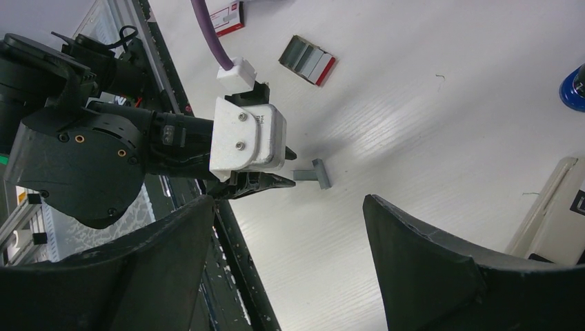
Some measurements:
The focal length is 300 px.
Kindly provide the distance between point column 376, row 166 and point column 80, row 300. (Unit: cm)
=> 30.3 centimetres
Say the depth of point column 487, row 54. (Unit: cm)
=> 28.1 centimetres
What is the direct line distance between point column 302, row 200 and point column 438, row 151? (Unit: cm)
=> 16.2 centimetres
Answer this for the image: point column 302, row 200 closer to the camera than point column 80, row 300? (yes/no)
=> no
